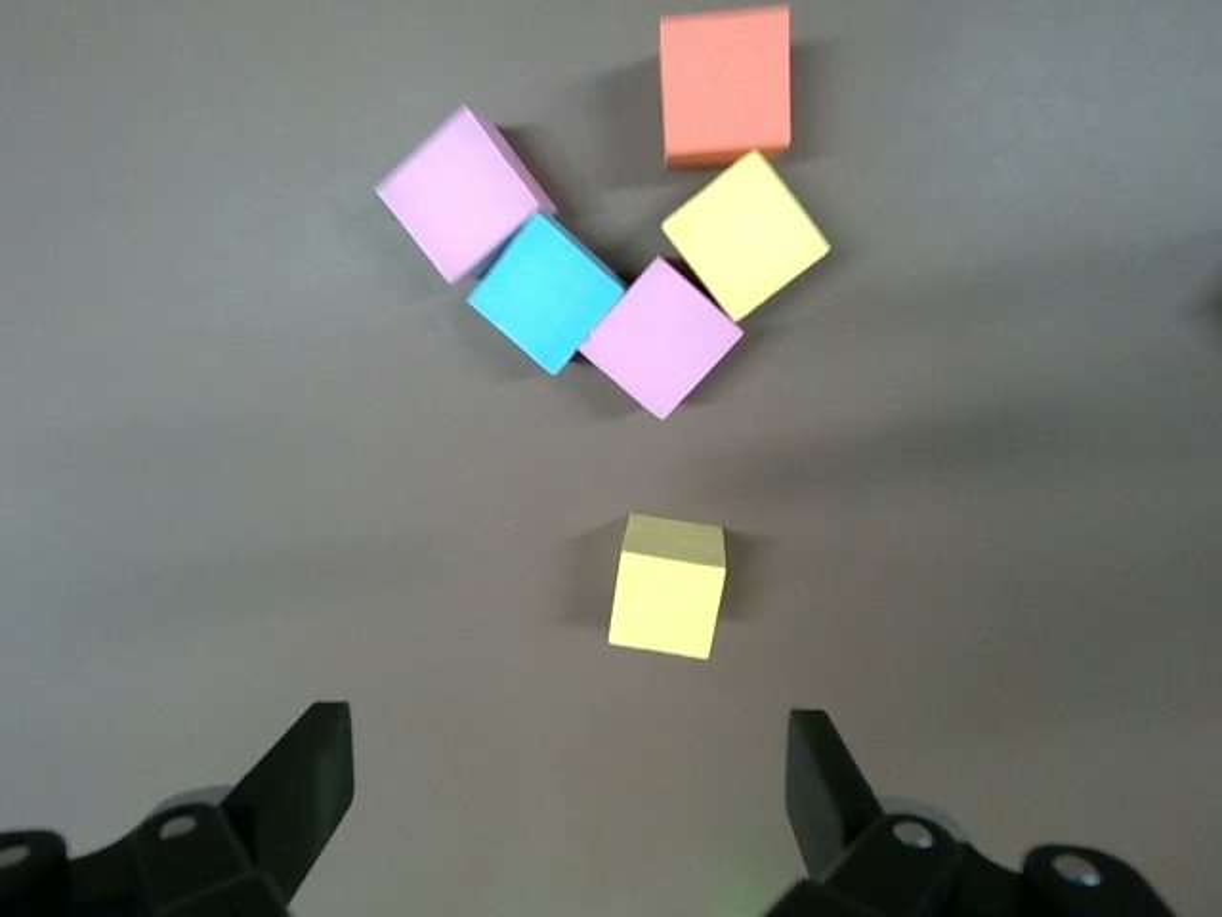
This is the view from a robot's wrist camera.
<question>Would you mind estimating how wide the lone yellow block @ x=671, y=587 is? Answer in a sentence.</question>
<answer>A grasp on the lone yellow block @ x=671, y=587 requires a jaw opening of about 6.2 cm.</answer>
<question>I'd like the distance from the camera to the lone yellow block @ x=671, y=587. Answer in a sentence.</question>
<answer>The z-distance from the camera to the lone yellow block @ x=671, y=587 is 42.3 cm.</answer>
